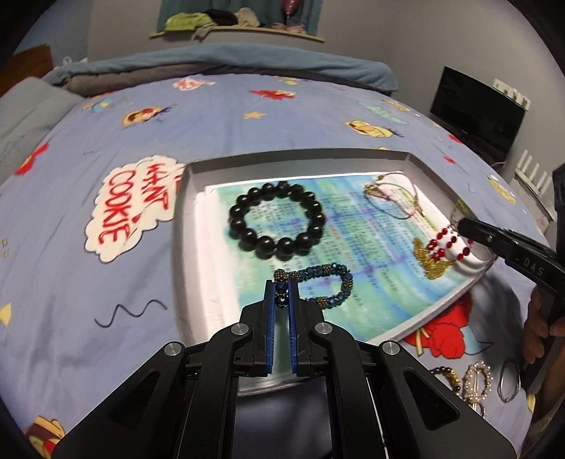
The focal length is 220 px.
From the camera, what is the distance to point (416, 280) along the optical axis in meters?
0.161

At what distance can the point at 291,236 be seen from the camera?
0.588ft

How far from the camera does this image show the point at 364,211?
213 millimetres

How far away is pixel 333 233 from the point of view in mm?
188

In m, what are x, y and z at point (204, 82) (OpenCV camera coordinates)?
(-0.266, -0.514, 0.574)

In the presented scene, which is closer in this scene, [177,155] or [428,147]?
[177,155]

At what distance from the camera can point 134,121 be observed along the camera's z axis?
32.6cm

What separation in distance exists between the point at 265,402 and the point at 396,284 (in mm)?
131

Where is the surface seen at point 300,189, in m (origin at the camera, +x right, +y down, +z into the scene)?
(0.017, -0.042, 0.206)

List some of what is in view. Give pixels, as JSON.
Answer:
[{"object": "blue beaded bracelet", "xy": [319, 284]}, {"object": "thin pink cord bracelet", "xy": [395, 197]}, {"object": "black bead bracelet", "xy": [277, 220]}, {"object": "TV", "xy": [476, 113]}, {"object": "metal ring", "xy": [509, 385]}, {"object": "sparkly clip", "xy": [478, 381]}]

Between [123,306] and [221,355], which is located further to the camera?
[123,306]

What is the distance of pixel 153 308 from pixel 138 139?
0.946 feet

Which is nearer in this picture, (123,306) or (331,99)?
(123,306)

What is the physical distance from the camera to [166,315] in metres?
0.121

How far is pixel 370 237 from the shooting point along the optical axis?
0.624 ft

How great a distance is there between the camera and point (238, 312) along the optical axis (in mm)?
131

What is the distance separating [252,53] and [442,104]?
1383 millimetres

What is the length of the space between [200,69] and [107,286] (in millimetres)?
925
